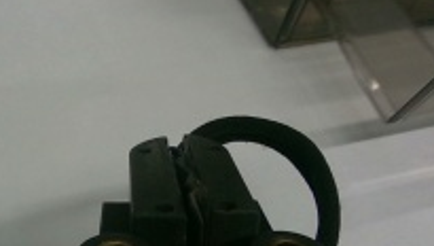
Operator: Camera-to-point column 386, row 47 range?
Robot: ~19.5 centimeters
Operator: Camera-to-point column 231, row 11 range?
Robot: ~26.9 centimeters
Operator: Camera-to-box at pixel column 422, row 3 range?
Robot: ~26.3 centimeters
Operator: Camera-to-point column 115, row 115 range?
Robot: ~20.6 centimeters
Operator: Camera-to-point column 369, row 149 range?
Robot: ~22.8 centimeters
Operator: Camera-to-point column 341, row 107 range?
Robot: ~24.1 centimeters
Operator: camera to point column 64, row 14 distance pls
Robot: ~23.9 centimeters
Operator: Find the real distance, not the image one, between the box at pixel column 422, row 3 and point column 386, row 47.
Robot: ~8.4 centimeters
